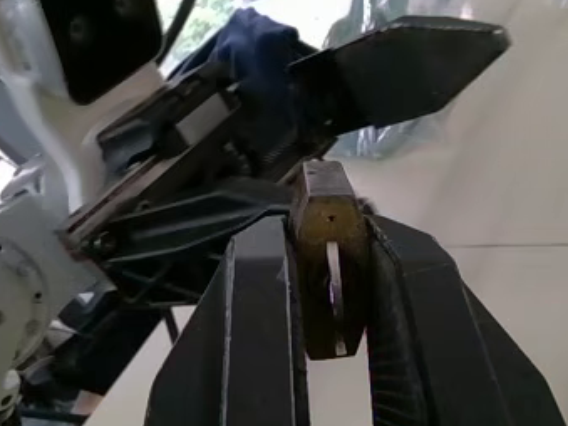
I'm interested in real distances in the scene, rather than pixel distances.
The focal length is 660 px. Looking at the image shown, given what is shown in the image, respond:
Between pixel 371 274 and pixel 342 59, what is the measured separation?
0.350ft

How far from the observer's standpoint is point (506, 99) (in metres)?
0.46

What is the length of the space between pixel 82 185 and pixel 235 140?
0.04 m

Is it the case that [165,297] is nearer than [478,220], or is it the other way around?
[165,297]

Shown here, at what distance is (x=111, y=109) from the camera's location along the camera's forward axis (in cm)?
19.1

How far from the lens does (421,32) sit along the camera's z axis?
168 mm

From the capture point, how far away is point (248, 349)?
2.65 inches

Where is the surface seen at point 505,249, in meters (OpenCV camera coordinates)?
(0.119, 0.019, 0.359)

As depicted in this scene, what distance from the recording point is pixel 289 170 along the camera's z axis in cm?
19.8

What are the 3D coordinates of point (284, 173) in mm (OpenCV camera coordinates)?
(0, -12, 198)

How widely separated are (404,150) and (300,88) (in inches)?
12.82

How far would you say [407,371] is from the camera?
67 millimetres

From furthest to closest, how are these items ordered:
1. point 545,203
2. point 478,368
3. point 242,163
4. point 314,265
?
point 545,203 → point 242,163 → point 314,265 → point 478,368

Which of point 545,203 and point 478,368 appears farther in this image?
point 545,203

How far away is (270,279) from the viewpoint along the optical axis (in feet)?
0.26

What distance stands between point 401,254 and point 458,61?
0.10 meters

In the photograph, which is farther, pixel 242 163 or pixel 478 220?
pixel 478 220

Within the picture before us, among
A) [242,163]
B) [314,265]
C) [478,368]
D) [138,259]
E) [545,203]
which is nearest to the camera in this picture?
[478,368]

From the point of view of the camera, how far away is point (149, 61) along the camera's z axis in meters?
0.19

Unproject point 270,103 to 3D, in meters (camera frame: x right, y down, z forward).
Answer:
(-0.004, -0.033, 0.199)

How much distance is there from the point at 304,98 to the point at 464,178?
263 mm

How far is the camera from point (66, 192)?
198 millimetres
